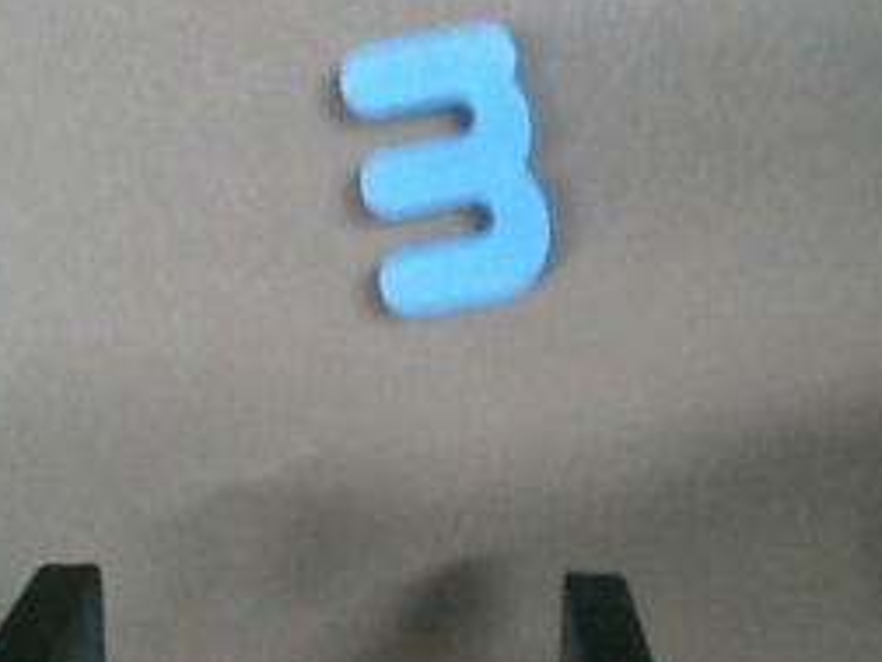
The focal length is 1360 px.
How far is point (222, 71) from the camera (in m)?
0.188
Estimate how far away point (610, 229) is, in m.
0.192
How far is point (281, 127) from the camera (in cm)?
18.8
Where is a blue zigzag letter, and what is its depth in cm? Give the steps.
Position in the image: (453, 64)
Endpoints: (421, 32), (476, 307)
Span in pixels = sqrt((476 - 421)^2 + (307 - 32)^2) = 280 px
Physical span: about 3.8 cm
Depth = focal length * physical span / span in pixels = 1360 * 3.8 / 280 = 18.5 cm
